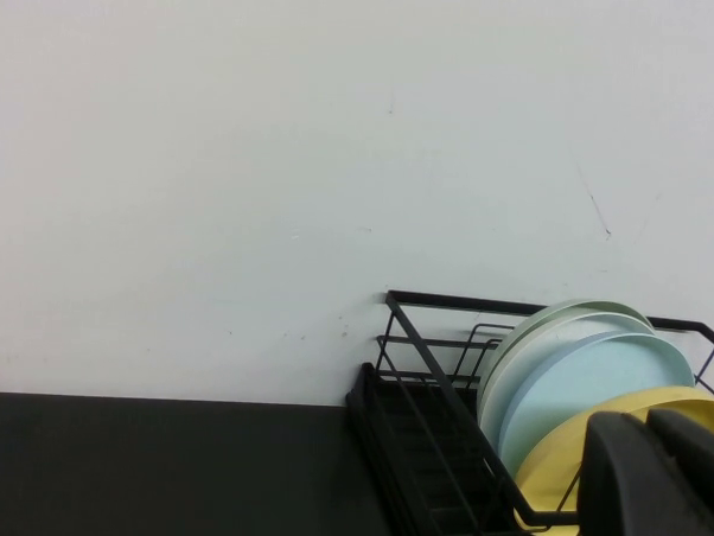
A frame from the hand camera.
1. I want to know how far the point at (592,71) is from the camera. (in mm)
649 millimeters.
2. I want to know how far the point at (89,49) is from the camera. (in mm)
534 millimeters.
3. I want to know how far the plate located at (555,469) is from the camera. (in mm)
581 millimeters.
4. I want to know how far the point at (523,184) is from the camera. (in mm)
687 millimeters.
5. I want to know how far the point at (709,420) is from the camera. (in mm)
574 millimeters.
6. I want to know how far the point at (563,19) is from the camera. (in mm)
619 millimeters.
